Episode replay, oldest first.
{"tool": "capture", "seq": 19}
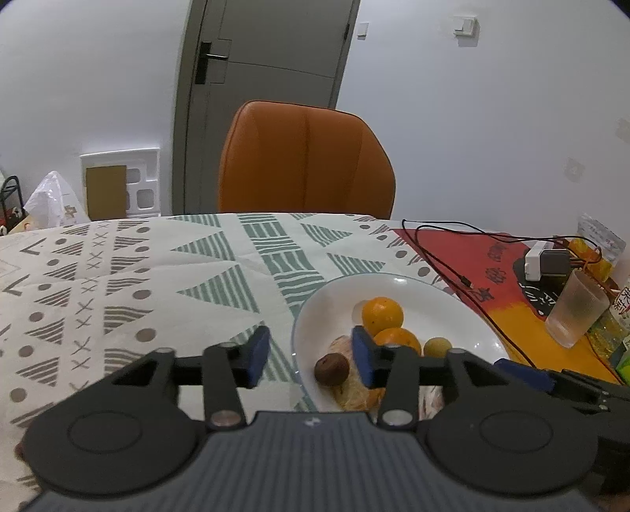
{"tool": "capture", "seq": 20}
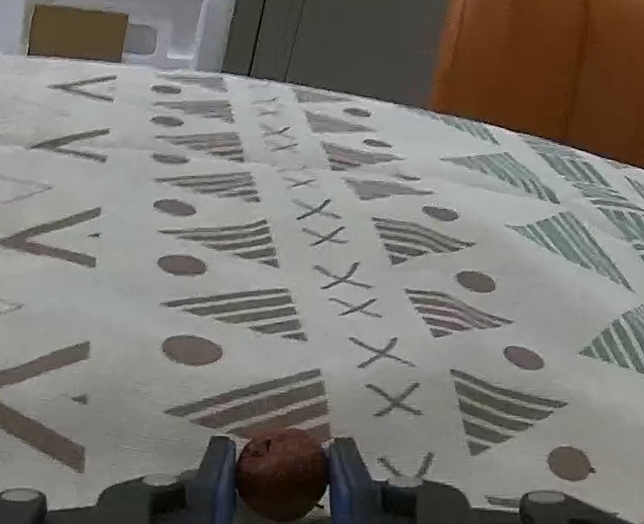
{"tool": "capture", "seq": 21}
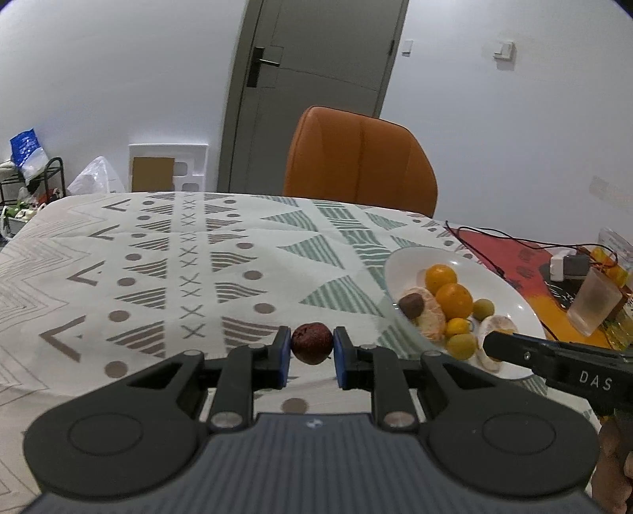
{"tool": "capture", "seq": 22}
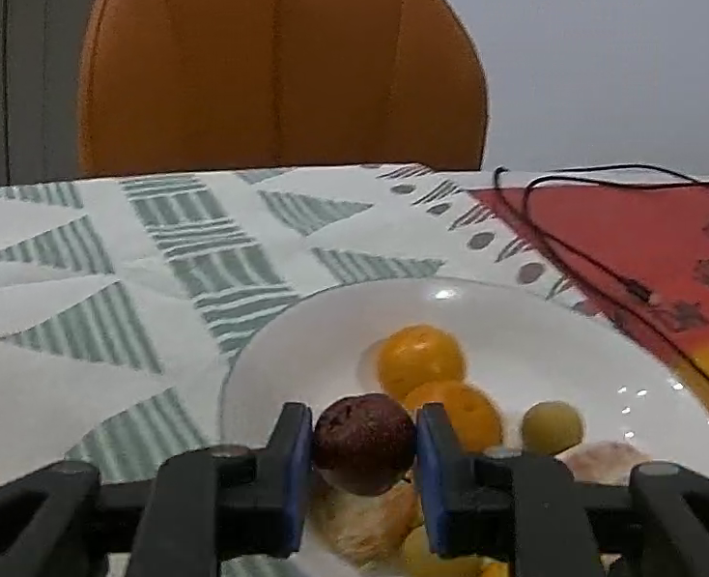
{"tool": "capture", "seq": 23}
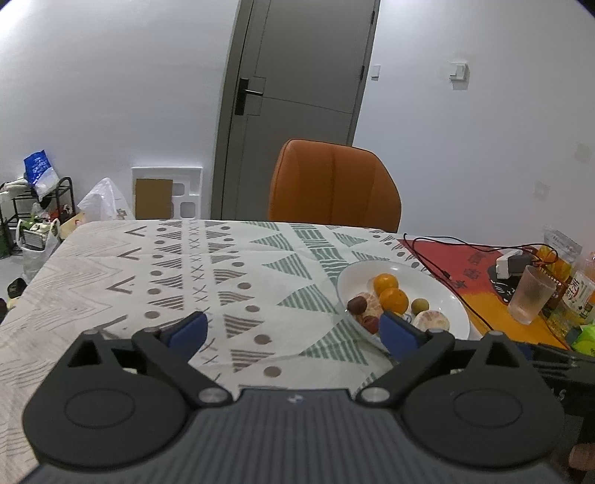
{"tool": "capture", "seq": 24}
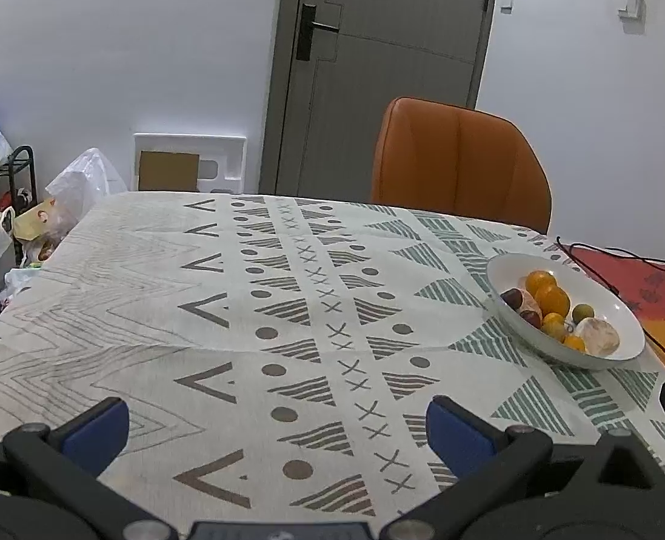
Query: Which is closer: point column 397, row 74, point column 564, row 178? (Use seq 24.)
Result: That's point column 564, row 178.
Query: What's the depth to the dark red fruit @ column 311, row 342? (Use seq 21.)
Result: The dark red fruit @ column 311, row 342 sits about 13.9 cm away.
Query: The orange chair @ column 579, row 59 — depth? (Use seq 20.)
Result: 72.7 cm from the camera.
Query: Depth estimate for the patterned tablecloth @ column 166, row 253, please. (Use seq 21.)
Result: It's roughly 28.1 cm from the lens.
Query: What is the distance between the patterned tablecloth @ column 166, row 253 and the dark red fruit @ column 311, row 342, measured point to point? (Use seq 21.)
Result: ~21.4 cm
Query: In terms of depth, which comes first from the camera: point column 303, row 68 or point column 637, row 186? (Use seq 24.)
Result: That's point column 637, row 186.
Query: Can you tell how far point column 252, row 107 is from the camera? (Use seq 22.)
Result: It's 72.8 cm away.
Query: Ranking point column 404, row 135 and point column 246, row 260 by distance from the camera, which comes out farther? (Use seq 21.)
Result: It would be point column 404, row 135.
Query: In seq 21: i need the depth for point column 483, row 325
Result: 26.1 cm, roughly.
